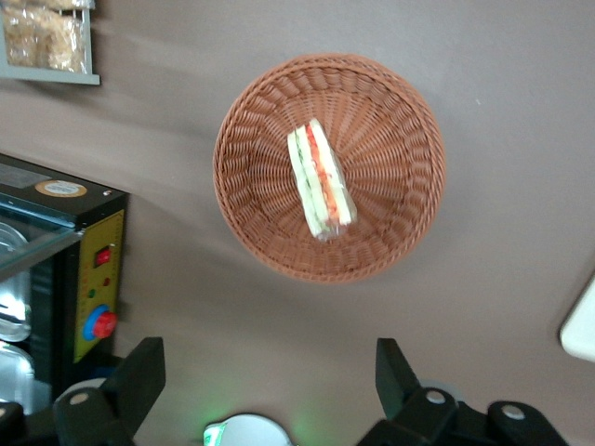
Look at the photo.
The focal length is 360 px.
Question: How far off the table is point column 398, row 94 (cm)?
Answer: 5.7

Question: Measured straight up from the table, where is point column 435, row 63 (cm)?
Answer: 0.0

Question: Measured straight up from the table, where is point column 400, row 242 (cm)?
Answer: 5.1

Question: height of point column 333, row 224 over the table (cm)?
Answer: 12.8

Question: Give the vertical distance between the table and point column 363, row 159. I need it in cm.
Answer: 2.2

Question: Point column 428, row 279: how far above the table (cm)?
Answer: 0.0

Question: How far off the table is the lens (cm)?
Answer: 50.5

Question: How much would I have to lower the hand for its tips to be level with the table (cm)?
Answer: 37.2

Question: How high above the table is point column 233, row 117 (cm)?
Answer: 5.6

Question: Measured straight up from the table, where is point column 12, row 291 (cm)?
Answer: 11.7

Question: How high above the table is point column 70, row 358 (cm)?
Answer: 11.5

